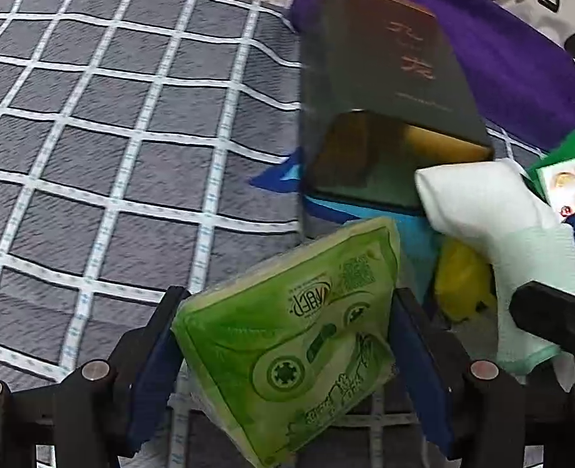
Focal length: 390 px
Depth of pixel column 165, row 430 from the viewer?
The camera is 0.118 m from pixel column 165, row 430.
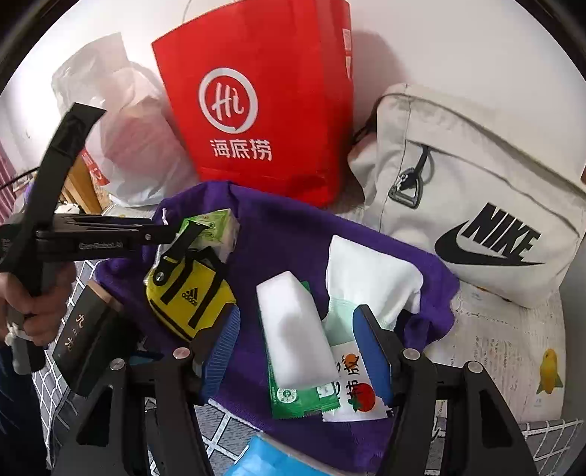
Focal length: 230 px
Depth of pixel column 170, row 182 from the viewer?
The camera is 0.342 m from pixel column 170, row 182.
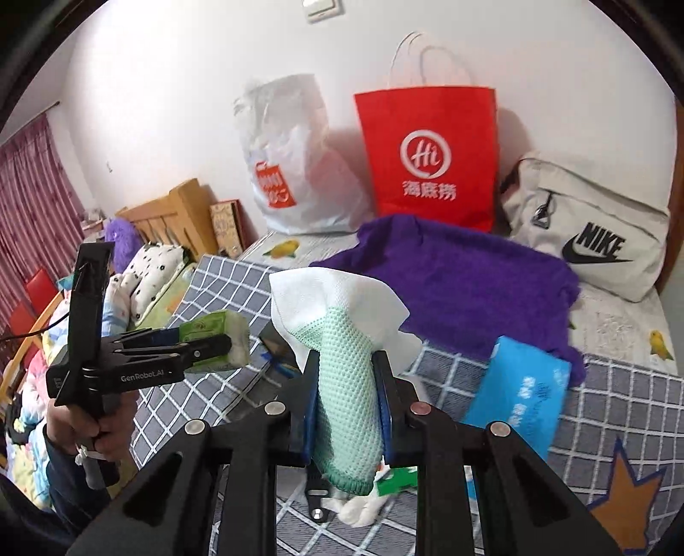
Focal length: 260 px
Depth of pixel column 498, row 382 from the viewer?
The camera is 0.193 m from pixel column 498, row 382.
